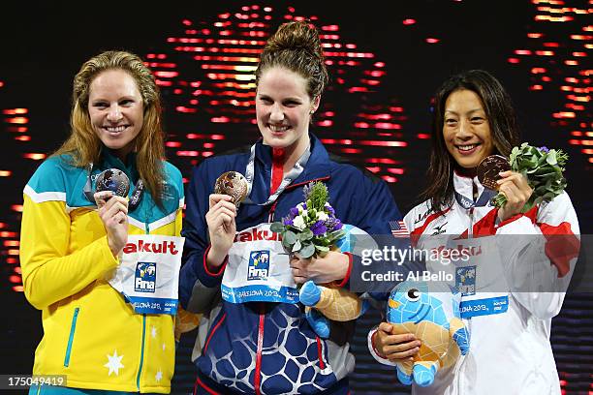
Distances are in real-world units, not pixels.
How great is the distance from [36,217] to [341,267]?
95 cm

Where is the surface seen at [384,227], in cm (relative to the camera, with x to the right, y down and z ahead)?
(26, 9, 529)

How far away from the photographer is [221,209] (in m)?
5.05

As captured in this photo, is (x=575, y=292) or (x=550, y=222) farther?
(x=575, y=292)

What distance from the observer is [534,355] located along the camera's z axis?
5.41 metres

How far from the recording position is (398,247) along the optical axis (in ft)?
17.2

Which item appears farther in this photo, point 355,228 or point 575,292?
point 575,292

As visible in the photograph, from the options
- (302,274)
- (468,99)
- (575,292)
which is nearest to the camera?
(302,274)

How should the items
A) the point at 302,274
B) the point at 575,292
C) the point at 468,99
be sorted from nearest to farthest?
1. the point at 302,274
2. the point at 468,99
3. the point at 575,292

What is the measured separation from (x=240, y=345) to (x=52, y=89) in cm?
312

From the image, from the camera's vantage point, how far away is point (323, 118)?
26.0 ft

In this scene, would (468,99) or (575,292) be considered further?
(575,292)

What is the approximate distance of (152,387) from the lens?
5.41 meters

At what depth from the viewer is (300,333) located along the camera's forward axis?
16.7 feet

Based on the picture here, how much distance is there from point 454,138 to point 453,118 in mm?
76

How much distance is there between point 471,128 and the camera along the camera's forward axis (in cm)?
590

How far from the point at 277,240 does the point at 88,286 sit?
1.97 feet

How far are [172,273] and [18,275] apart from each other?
93.0 inches

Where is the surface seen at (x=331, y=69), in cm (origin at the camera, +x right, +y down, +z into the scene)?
(16, -57, 792)

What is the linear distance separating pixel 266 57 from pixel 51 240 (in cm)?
84

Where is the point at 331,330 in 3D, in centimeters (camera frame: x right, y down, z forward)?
(10, 38, 515)

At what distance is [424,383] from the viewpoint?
5141mm

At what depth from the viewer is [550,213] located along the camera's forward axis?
5555mm
